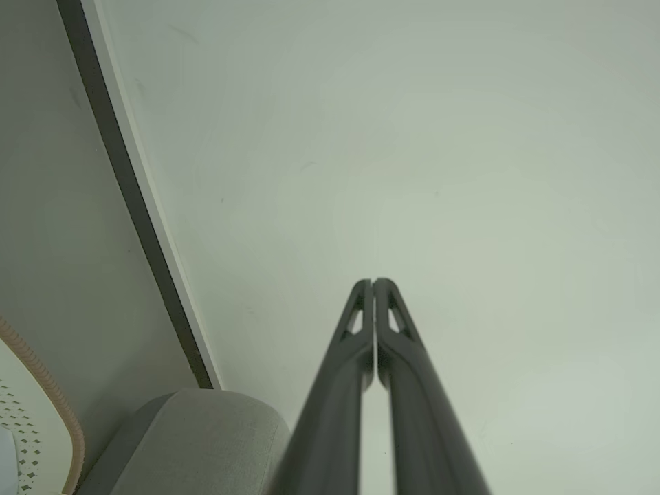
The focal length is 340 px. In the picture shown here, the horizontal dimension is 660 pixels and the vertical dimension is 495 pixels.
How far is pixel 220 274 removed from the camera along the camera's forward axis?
777 millimetres

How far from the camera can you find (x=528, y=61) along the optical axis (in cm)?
49.6

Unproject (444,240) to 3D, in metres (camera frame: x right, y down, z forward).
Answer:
(0.233, -0.015, 0.663)

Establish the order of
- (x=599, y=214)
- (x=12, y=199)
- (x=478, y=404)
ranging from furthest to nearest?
1. (x=478, y=404)
2. (x=599, y=214)
3. (x=12, y=199)

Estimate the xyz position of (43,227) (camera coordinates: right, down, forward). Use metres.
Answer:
(-0.436, -0.031, 0.541)

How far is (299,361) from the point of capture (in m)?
0.887

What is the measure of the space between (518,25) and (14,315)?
0.844 m

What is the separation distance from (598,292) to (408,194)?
0.487 meters

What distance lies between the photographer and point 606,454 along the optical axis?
956 mm

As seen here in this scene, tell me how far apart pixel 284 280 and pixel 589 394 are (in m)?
0.886

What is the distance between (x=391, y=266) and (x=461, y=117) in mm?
317

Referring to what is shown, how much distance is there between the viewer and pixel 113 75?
1.923 feet

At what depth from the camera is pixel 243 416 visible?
631 mm

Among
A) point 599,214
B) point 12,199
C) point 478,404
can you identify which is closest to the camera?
point 12,199

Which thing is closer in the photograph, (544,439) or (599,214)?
(599,214)

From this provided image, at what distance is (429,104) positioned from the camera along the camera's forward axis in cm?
54.8

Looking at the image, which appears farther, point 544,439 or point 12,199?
point 544,439

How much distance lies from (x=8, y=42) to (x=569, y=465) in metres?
1.700

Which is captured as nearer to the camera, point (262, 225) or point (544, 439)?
point (262, 225)

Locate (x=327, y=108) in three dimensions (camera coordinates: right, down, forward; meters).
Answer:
(-0.003, -0.233, 0.575)

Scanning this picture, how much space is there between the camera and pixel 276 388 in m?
0.956

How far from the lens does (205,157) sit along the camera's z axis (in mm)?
645

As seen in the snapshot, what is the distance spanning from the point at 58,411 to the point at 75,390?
0.221 m
